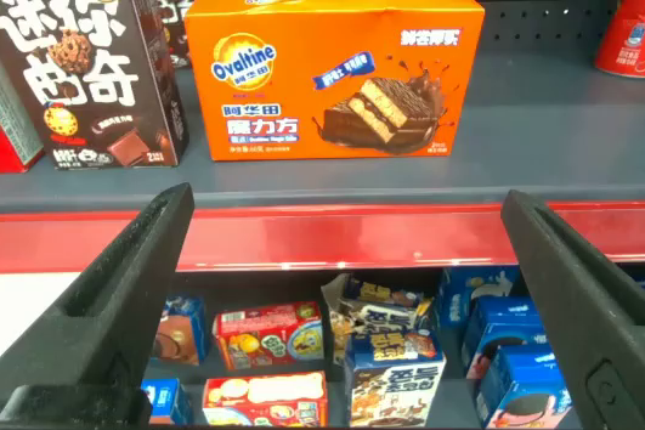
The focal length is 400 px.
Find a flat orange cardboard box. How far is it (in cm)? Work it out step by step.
Pixel: (334, 79)
Edges: (196, 80), (468, 80)
Size in the image = 468 - 196 = 272 px
Actual size ≈ 17.3 cm
Depth = focal length × actual size / size in the image = 400 × 17.3 / 272 = 25.4 cm
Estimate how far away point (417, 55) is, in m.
0.24
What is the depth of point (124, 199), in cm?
25.4
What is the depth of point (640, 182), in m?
0.26
